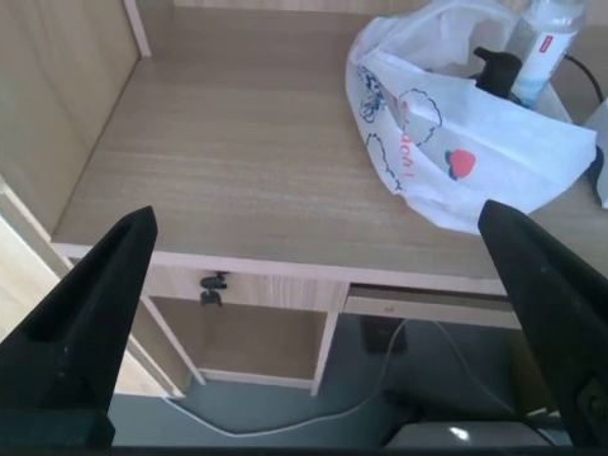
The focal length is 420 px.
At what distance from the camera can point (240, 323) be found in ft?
3.16

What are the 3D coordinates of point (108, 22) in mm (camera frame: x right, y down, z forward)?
(-234, -246, 492)

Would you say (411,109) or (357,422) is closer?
(411,109)

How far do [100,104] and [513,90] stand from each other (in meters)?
0.45

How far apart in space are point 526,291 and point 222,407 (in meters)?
0.97

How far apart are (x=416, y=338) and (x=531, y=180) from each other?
0.79m

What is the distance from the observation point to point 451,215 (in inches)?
16.00

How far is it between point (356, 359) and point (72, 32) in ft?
2.92

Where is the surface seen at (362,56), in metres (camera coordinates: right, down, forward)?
(0.067, -0.201, 0.506)

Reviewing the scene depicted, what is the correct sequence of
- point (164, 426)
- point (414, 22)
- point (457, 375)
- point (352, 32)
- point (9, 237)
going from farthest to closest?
point (457, 375)
point (164, 426)
point (352, 32)
point (414, 22)
point (9, 237)

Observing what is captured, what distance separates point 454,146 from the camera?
38.4cm

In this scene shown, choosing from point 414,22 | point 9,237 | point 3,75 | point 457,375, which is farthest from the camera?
point 457,375

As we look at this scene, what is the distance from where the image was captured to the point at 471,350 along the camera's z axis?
1.07m

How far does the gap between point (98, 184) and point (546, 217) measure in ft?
1.57

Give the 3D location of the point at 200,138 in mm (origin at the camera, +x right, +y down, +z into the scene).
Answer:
(-124, -105, 496)

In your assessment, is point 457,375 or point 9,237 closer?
point 9,237

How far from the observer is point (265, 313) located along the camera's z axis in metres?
0.98

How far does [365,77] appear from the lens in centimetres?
47.8

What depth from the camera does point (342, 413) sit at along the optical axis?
964mm

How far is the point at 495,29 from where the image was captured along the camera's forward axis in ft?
1.76

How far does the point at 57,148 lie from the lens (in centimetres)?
41.0

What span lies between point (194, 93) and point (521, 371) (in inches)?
36.96

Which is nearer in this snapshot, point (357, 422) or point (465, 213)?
point (465, 213)
